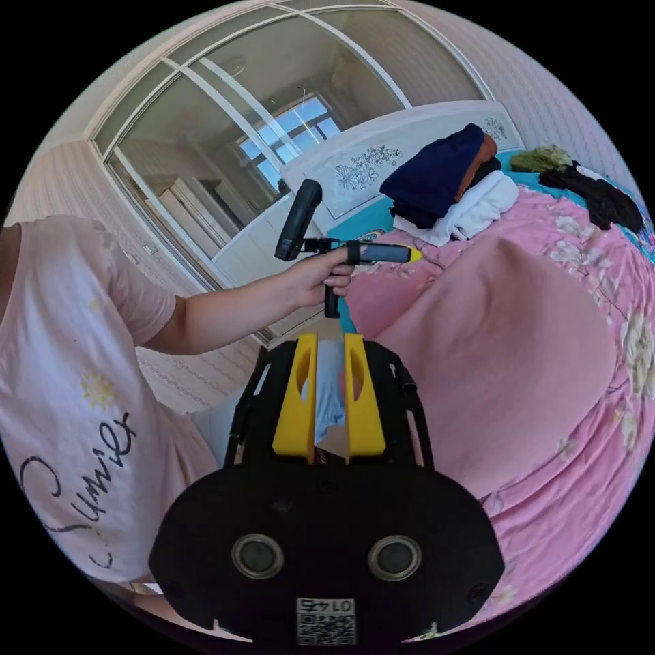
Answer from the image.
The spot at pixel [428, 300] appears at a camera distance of 0.323 m.
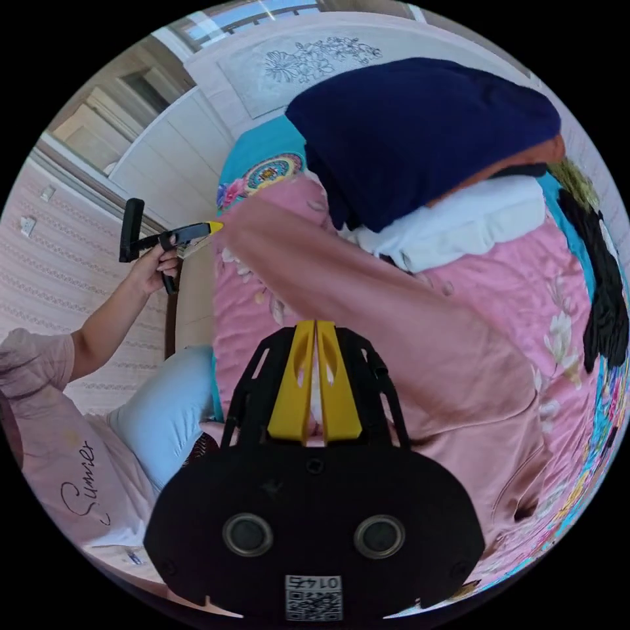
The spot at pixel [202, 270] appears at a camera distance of 1.208 m.
